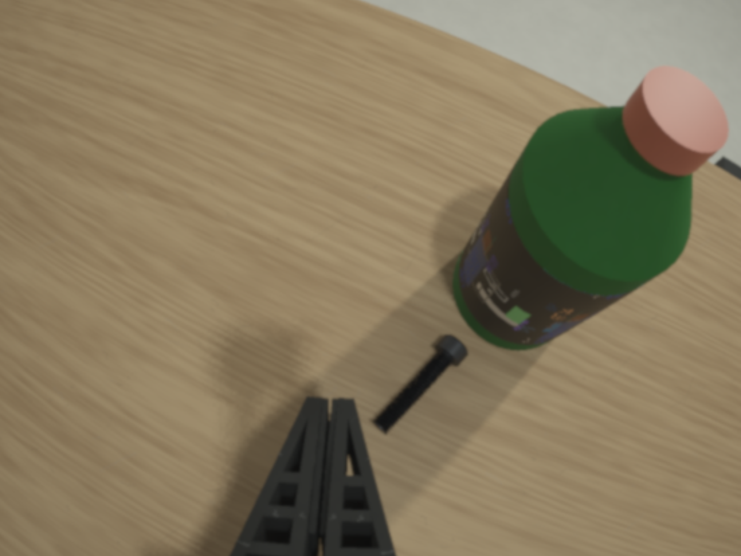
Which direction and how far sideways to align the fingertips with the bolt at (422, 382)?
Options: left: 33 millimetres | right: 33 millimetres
right: 33 millimetres
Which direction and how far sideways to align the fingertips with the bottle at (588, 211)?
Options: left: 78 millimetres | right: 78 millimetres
right: 78 millimetres
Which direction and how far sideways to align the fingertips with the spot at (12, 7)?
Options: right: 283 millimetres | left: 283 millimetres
left: 283 millimetres
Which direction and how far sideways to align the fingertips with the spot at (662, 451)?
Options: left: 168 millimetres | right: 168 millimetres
right: 168 millimetres
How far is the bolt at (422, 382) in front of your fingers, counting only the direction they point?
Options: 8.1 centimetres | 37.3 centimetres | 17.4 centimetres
8.1 centimetres
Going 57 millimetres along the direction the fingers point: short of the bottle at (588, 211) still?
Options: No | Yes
No
